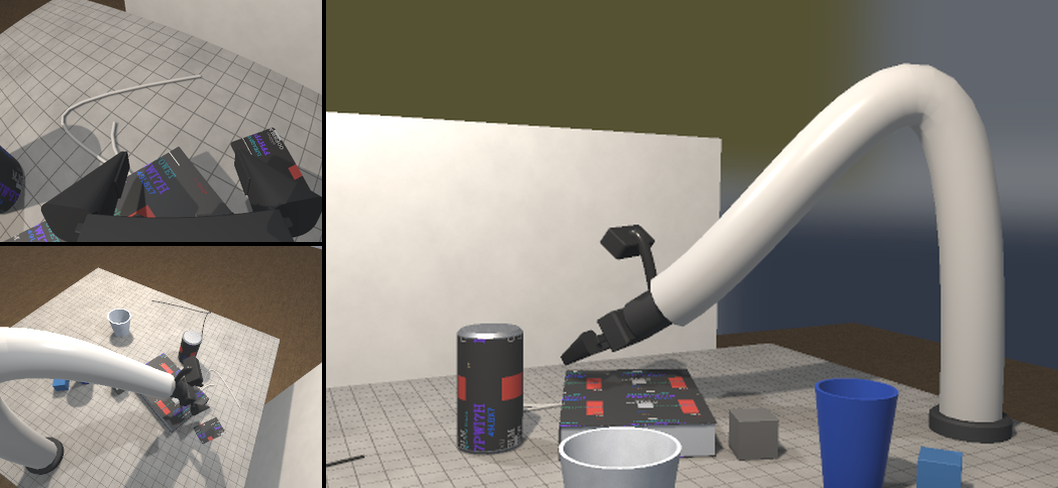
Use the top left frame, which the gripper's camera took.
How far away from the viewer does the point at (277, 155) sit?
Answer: 20.0 cm
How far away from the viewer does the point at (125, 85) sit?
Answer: 26.3 cm
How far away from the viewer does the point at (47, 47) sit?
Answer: 31.9 cm
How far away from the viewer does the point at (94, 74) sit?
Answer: 27.6 cm
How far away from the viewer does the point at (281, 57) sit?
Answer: 44.5 cm
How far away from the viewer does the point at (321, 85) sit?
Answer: 42.0 cm
